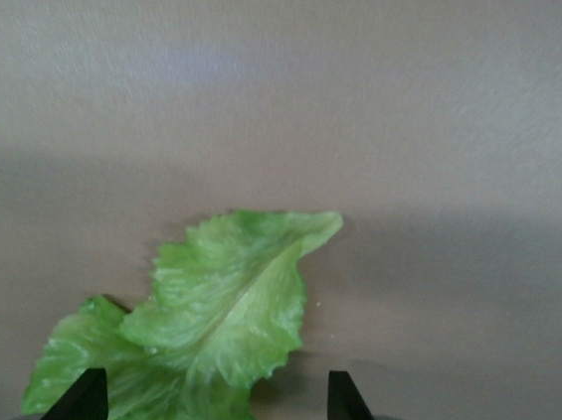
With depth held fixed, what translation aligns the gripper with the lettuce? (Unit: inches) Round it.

0 to the left / 1 up

